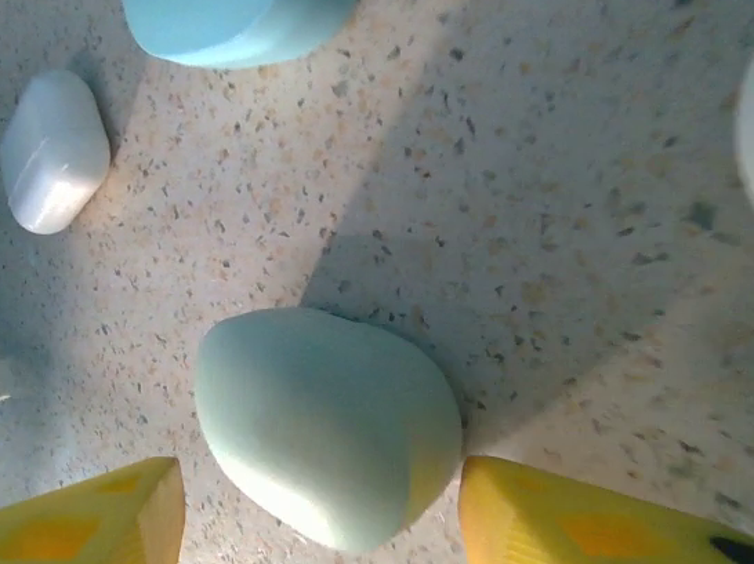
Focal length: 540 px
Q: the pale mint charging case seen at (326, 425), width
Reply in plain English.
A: The true width of the pale mint charging case seen at (326, 425) is 57 mm.
